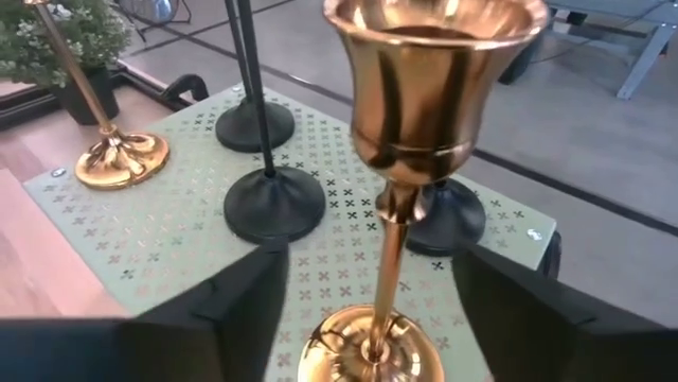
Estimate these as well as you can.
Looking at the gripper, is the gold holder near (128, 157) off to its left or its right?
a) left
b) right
a
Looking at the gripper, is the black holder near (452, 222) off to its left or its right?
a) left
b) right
b
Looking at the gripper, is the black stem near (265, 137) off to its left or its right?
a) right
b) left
b
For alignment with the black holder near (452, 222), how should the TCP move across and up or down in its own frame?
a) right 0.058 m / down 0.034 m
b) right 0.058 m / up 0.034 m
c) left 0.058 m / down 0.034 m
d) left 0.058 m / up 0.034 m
a
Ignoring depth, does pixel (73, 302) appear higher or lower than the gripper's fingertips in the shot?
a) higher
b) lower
b
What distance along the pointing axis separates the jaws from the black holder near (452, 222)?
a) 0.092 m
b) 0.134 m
a
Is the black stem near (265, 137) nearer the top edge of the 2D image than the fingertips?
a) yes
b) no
a
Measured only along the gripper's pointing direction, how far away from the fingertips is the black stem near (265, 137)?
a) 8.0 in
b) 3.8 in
b
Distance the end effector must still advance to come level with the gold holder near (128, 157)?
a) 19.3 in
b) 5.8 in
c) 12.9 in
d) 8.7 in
b
